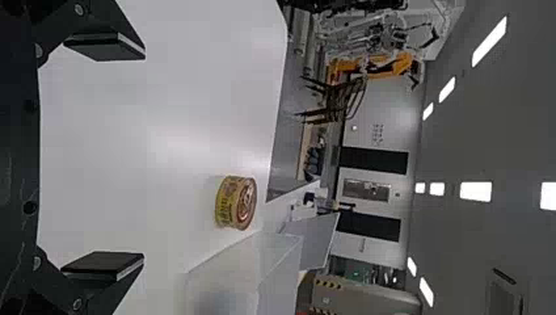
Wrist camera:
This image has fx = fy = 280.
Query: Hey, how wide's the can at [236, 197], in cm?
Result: about 5.7 centimetres
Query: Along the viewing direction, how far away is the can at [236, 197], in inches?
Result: about 14.8 inches
